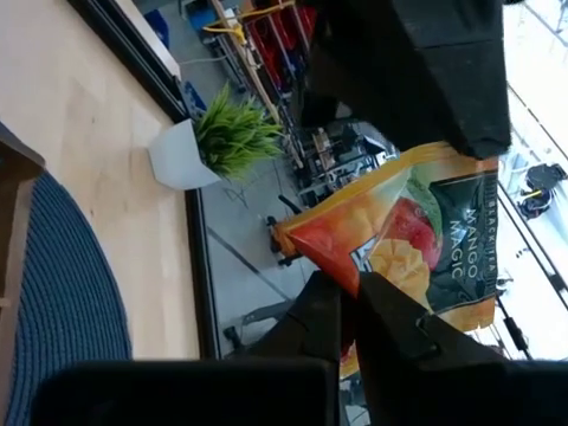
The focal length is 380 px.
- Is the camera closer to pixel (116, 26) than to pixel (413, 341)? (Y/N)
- N.
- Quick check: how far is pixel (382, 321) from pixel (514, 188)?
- 445.4 cm.
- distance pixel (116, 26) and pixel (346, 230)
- 50.8 cm.
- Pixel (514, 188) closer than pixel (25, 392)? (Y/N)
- N.
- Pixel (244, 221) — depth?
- 352.7 cm.
